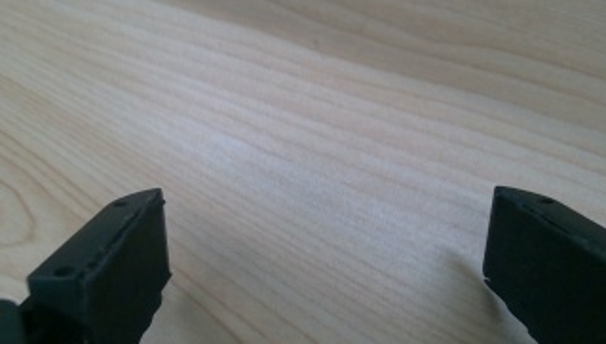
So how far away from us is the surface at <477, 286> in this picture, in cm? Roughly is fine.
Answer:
Around 11 cm
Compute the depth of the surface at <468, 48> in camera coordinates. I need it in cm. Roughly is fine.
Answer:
Around 15 cm
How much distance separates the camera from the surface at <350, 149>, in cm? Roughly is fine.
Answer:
Around 13 cm
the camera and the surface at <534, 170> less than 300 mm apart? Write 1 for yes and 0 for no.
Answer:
1
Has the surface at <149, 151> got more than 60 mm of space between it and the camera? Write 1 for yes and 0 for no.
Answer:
1
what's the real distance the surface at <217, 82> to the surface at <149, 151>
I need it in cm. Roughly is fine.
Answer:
Around 3 cm
